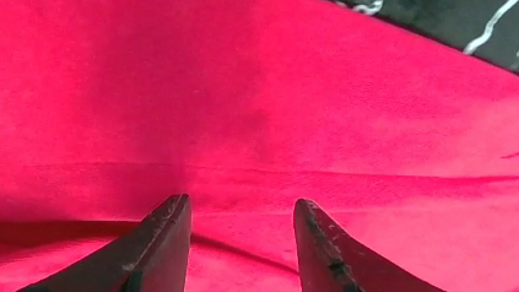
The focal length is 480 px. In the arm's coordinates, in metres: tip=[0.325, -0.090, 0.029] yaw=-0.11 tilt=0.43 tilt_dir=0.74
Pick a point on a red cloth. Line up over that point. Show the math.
Red cloth: pixel (63, 69)
Spot straight below the gripper: (227, 180)
Gap right in the image ≈ -0.045 m
Gap up in the image ≈ 0.045 m
Image right, in the arm's axes = (cos(yaw), sin(yaw)) = (cos(-0.11), sin(-0.11)) = (0.994, -0.110)
Image up, in the arm's axes = (-sin(yaw), cos(yaw)) = (0.110, 0.994)
Move = gap right × image right + gap up × image up = -0.045 × (0.994, -0.110) + 0.045 × (0.110, 0.994) = (-0.040, 0.050) m
New position = tip + move = (0.325, -0.090) + (-0.040, 0.050) = (0.285, -0.040) m
Distance to move = √((-0.040)² + 0.050²) = 0.064 m
Lined up before the move (within 0.02 m)? 0.064 ≥ 0.02, so no
